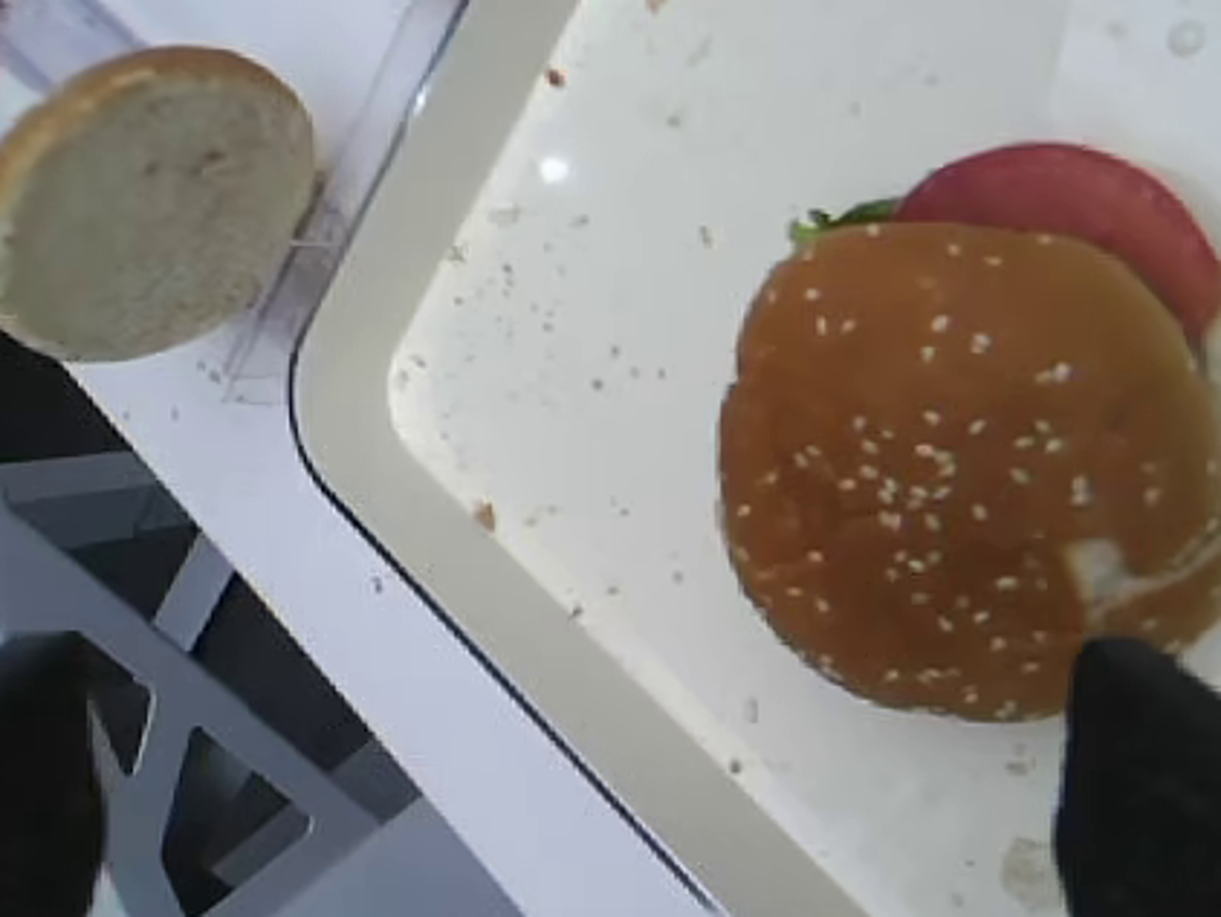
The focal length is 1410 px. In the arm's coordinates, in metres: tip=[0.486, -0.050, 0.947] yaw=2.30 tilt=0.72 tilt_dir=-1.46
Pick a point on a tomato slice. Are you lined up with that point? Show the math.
Tomato slice: pixel (1080, 195)
Going straight down, the gripper lands at: (1025, 582)
Gap right in the picture ≈ 0.003 m
Gap up in the picture ≈ 0.062 m
Picture right, in the arm's axes = (cos(yaw), sin(yaw)) = (cos(2.30), sin(2.30)) = (-0.666, 0.746)
Picture up, in the arm's axes = (-sin(yaw), cos(yaw)) = (-0.746, -0.666)
Move = gap right × picture right + gap up × picture up = 0.003 × (-0.666, 0.746) + 0.062 × (-0.746, -0.666) = (-0.048, -0.039) m
Target = tip + move = (0.486, -0.050) + (-0.048, -0.039) = (0.438, -0.089) m
Length of the move = √((-0.048)² + (-0.039)²) = 0.062 m
Lined up (within 0.02 m)? 0.062 ≥ 0.02, so no
